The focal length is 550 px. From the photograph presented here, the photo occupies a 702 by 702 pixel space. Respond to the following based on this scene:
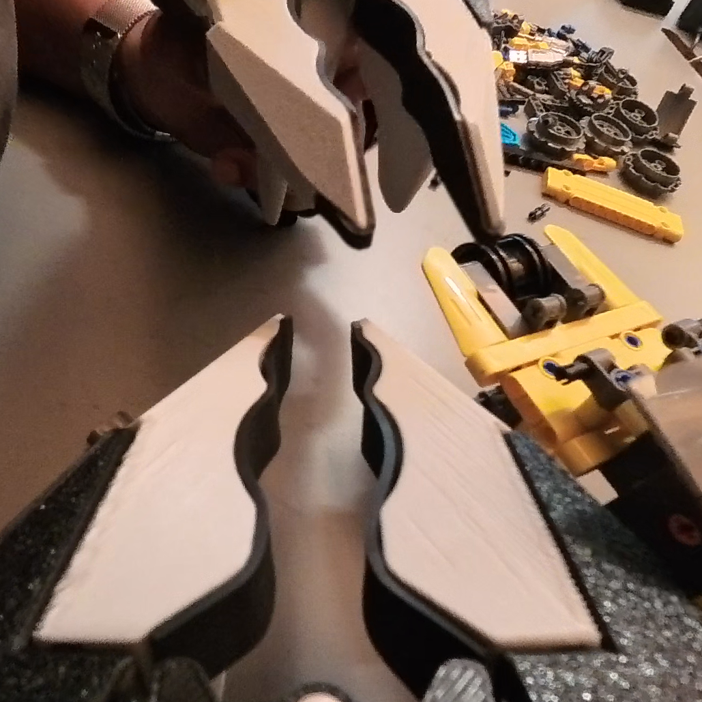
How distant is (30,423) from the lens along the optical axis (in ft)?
0.584

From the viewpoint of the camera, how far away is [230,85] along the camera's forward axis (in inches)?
5.19

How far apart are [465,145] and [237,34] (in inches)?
2.32

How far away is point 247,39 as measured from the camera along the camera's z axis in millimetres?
130

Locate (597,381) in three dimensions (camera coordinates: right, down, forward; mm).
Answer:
(59, 8, 135)

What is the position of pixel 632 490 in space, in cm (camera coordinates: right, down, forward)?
(6.3, 3.2, 12.4)

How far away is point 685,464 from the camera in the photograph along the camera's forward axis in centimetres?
7.1

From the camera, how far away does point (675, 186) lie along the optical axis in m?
0.380

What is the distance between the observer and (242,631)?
0.069 metres

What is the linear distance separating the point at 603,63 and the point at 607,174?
140mm

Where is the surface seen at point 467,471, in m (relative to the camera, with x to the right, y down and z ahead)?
(0.018, 0.020, 0.087)

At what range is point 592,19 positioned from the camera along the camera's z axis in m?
0.571

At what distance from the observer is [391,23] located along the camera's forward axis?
15.9 centimetres

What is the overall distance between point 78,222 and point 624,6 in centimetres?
64.7

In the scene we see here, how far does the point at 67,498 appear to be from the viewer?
0.259 ft
